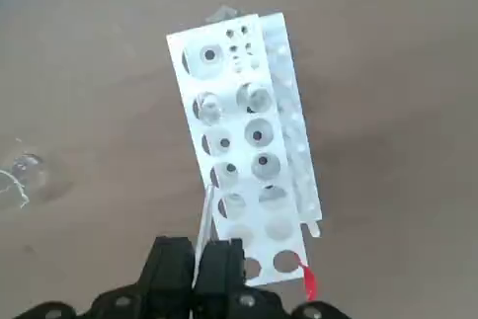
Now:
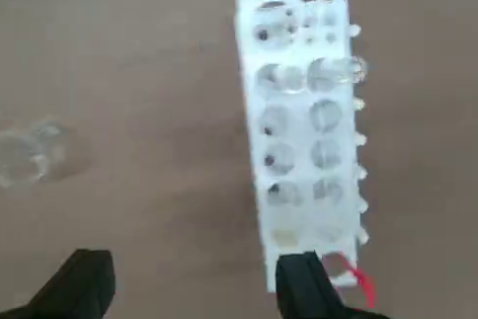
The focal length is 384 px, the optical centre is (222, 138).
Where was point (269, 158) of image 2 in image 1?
[214, 175]
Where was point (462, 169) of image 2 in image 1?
[412, 158]
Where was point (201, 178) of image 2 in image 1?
[171, 189]
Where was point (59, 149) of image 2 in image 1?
[41, 176]
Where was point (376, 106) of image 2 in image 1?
[324, 108]
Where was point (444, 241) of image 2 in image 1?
[403, 225]
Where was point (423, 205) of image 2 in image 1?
[378, 195]
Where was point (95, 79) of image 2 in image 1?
[64, 110]
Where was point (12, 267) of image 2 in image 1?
[13, 283]
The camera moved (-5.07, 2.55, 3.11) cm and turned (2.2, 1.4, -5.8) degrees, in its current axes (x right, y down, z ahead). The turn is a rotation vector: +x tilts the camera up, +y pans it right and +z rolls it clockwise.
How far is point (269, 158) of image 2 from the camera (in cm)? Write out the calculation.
In image 1: (214, 175)
Lens distortion: small
Corrected for the turn = (214, 175) rotated by (-2.2, -1.4, 5.8) degrees = (200, 188)
Parallax in x = 200 - 269 = -69 px
Pixels from centre = 200 - 222 = -22 px
Depth = (focal length * move right - pixels from centre * move ahead) / parallax = (384 * (-5.07) - (-22) * 3.11) / (-69) = (-1946.88 - (-68.42)) / (-69) = -1878.46 / (-69) = 27.2 cm
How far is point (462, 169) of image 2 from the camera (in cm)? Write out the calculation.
In image 1: (412, 158)
Lens distortion: small
Corrected for the turn = (412, 158) rotated by (-2.2, -1.4, 5.8) degrees = (397, 191)
Parallax in x = 397 - 462 = -65 px
Pixels from centre = 397 - 222 = 175 px
Depth = (focal length * move right - pixels from centre * move ahead) / parallax = (384 * (-5.07) - 175 * 3.11) / (-65) = (-1946.88 - 544.25) / (-65) = -2491.13 / (-65) = 38.3 cm
